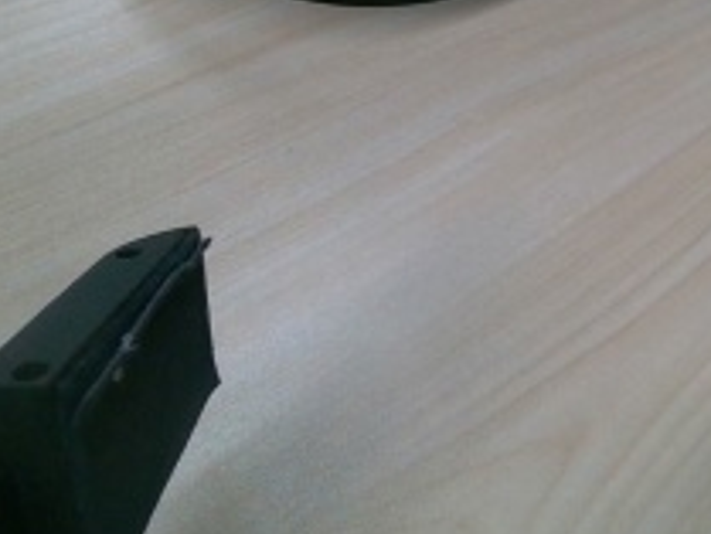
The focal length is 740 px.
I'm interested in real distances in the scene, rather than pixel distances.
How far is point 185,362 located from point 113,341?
1.8 centimetres

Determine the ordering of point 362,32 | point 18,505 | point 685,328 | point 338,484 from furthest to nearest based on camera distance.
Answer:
1. point 362,32
2. point 685,328
3. point 338,484
4. point 18,505

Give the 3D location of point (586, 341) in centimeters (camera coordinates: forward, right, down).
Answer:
(16.6, 5.3, 1.7)

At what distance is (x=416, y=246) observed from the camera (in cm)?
17.0

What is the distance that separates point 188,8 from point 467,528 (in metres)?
0.143

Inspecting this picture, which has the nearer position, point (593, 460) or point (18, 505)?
point (18, 505)

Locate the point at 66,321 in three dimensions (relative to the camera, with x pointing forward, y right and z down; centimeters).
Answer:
(7.7, -2.9, 0.5)

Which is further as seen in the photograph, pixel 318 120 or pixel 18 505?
pixel 318 120

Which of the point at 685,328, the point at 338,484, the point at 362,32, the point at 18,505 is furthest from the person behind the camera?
the point at 362,32

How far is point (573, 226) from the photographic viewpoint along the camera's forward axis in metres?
0.181

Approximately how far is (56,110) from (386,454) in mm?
106

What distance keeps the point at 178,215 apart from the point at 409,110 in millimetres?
65

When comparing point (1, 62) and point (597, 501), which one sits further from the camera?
point (1, 62)

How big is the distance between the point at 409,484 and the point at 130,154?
0.308 ft

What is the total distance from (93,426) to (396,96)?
138 mm

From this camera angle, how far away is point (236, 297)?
15.7 centimetres

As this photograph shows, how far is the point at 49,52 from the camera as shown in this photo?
0.584ft

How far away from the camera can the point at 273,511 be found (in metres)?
0.139

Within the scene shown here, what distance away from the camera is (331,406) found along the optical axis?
14.9 cm

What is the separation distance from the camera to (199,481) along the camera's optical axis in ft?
0.456

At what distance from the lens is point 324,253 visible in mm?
165

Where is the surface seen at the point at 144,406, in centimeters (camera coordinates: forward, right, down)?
(8.2, -2.2, 1.5)

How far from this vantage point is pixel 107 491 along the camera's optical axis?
0.242ft
